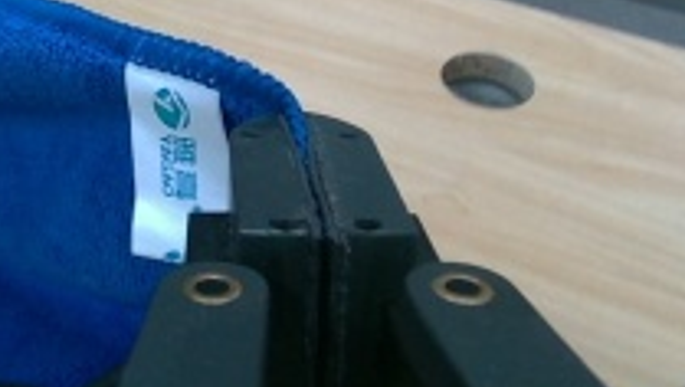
From the camera's viewpoint, the farther of the spot at pixel column 303, row 267 and the spot at pixel column 607, row 116 is the spot at pixel column 607, row 116.
The spot at pixel column 657, row 214 appears at a camera distance of 343 millimetres.
The spot at pixel column 414, row 109 has a depth from the camera of 379 millimetres.
As far as I can tell, the spot at pixel column 493, row 145 is 366 millimetres from the camera.
